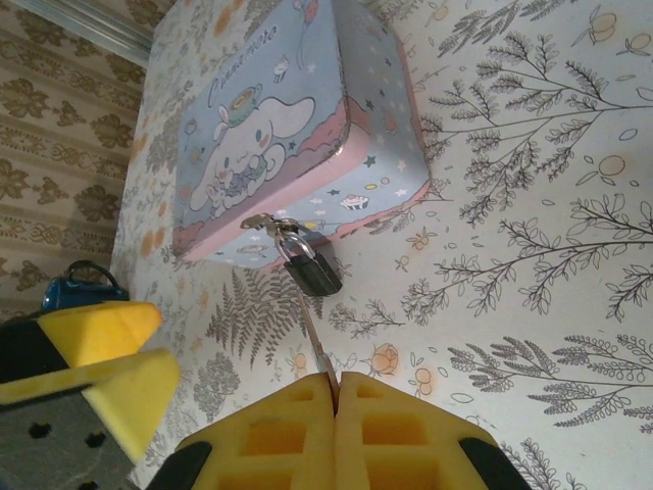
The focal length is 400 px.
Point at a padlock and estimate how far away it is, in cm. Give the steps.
Pixel: (309, 267)
Edge pixels: (291, 274), (320, 253)
Size in pixels = √((320 − 291)² + (274 − 253)²) = 36 px
Physical size ≈ 2.2 cm
Distance = focal length × physical size / size in pixels = 400 × 2.2 / 36 = 24.4 cm
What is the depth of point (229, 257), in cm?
28.0
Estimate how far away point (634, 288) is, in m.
0.15
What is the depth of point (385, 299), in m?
0.24
